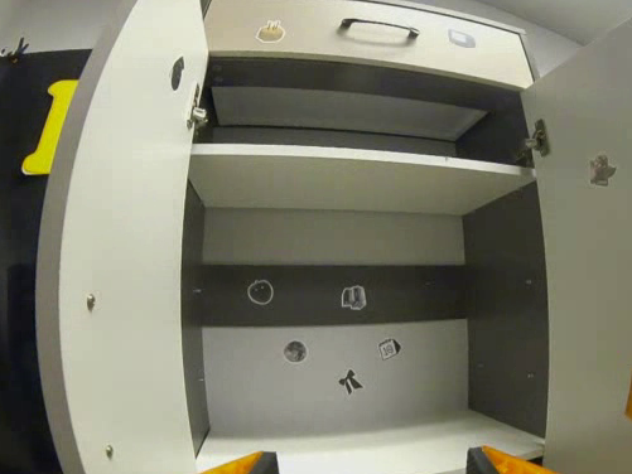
(1) Range to the open shoe cabinet @ (350, 184)? Use metres. Tell me briefly.
Solution: 0.596 metres or so.
(2) What's the camera's distance to the spot at pixel (331, 288)? Use metres. Answer in a sentence.
Solution: The depth is 0.711 metres.
(3) How far into the scene is the spot at pixel (379, 439), counting from the camera? Use metres. Answer in a sentence.
Solution: I'd estimate 0.559 metres.
(4) What distance separates the spot at pixel (208, 54) from the camera? Use metres. Answer in a sentence.
Solution: I'd estimate 0.501 metres.
(5) Report the point-to-point distance between the open shoe cabinet @ (350, 184) and the spot at pixel (72, 439). Use metres. Tell me briefly.
Solution: Somewhere around 0.518 metres.
